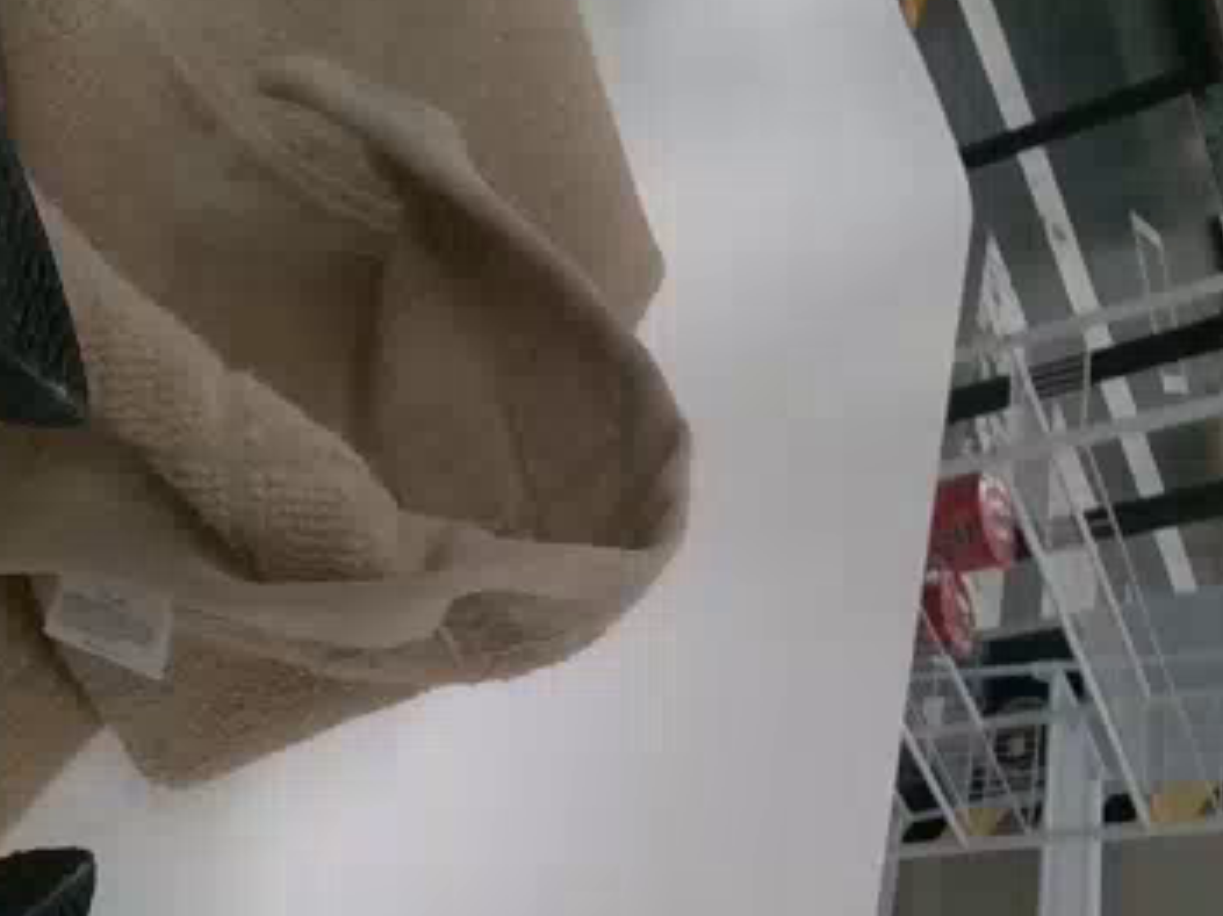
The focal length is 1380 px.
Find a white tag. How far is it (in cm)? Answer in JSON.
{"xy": [113, 621], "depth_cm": 26.8}
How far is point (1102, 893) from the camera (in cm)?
239.8
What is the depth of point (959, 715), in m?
2.30
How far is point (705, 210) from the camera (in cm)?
60.3
